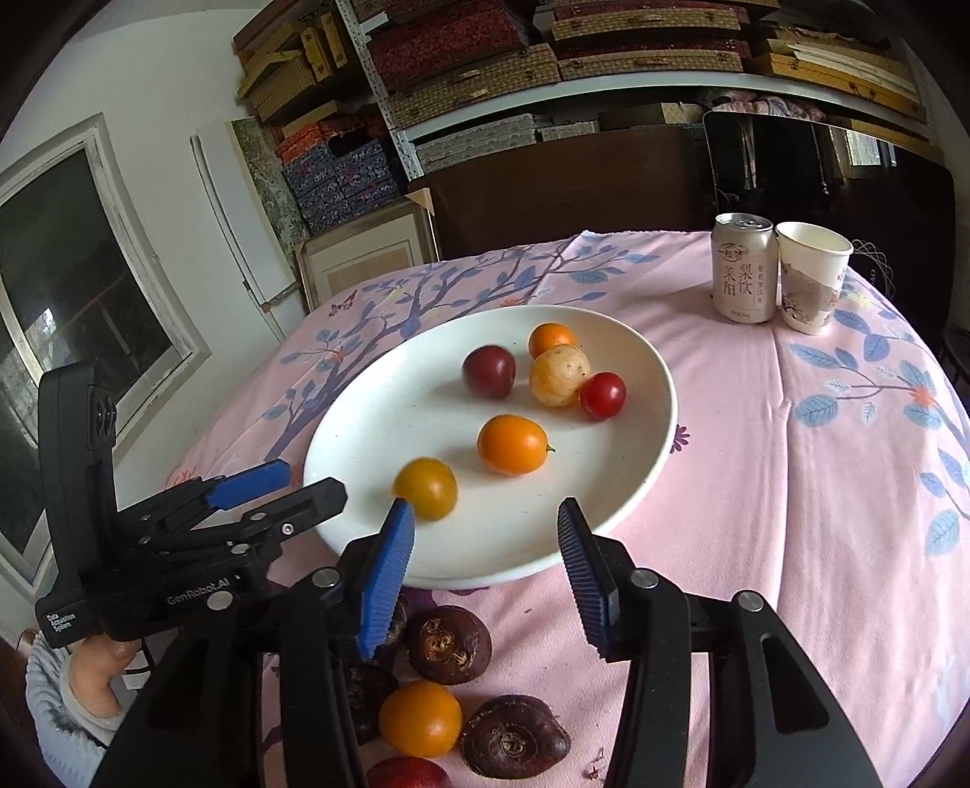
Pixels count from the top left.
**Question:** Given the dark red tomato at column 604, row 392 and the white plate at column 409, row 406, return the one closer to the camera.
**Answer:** the dark red tomato

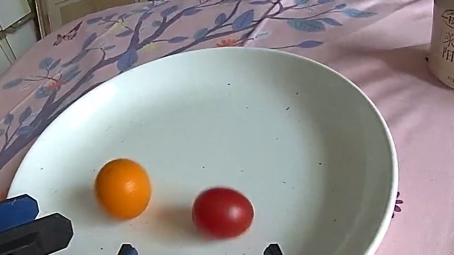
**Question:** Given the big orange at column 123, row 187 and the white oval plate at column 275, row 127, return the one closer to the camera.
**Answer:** the big orange

